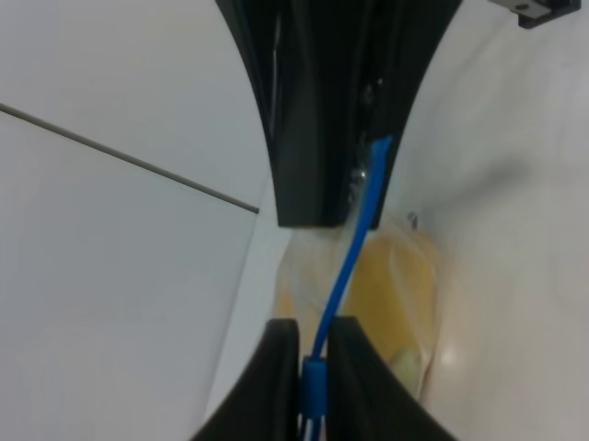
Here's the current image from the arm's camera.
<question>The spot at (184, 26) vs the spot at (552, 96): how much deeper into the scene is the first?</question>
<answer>around 312 mm</answer>
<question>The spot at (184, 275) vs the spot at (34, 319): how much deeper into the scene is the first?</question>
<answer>around 82 mm</answer>
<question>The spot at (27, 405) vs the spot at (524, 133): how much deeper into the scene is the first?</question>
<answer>around 184 mm</answer>
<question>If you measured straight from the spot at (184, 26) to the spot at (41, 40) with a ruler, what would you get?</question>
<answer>around 154 mm</answer>
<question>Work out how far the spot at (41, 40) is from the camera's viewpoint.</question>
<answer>around 556 mm</answer>
